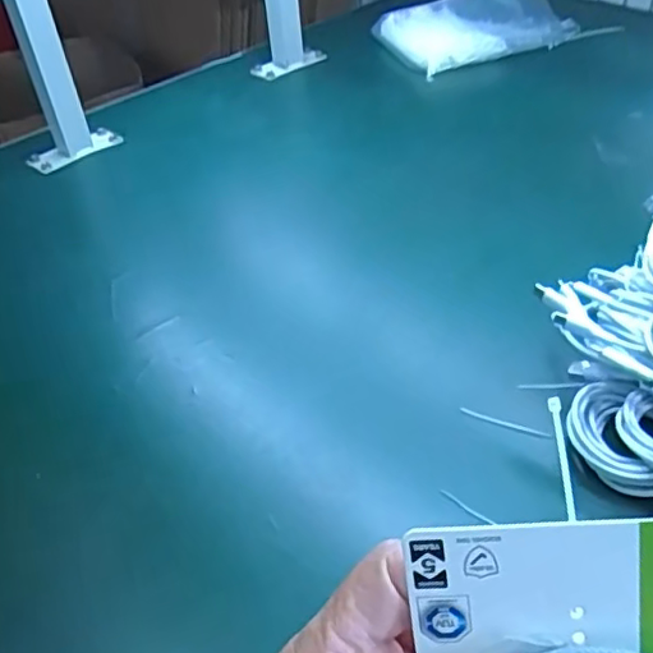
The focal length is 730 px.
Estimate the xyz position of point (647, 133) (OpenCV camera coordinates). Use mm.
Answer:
(346, -207, 778)

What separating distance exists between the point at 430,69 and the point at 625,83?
0.750 ft

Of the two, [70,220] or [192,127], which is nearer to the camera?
[70,220]

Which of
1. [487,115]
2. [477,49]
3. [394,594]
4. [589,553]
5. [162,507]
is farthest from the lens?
[477,49]

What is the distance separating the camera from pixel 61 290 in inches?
26.08

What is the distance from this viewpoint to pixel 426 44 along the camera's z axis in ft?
3.056

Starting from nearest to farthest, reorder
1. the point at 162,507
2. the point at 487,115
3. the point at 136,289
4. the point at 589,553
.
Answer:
the point at 589,553 → the point at 162,507 → the point at 136,289 → the point at 487,115

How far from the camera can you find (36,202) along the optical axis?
2.519 feet

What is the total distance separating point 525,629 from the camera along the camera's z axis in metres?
0.213

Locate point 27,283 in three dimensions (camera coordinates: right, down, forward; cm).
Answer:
(-26.6, -3.8, 67.6)

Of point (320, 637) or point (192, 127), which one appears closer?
point (320, 637)

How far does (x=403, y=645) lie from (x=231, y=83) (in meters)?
0.842

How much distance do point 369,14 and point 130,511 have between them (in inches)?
31.69

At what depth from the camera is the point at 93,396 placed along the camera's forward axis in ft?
1.767

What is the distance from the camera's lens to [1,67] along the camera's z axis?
196.0 centimetres

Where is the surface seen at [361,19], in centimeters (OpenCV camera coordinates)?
(5.0, -42.7, 104.8)

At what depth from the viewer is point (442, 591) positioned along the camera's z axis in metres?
0.213

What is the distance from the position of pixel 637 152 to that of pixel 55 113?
620 millimetres

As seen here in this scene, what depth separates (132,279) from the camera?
0.694 metres

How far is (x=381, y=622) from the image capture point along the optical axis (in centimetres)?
22.0

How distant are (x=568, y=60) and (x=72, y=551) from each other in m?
0.792

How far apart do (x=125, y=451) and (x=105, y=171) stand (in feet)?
1.354

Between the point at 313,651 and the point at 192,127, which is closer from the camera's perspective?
the point at 313,651
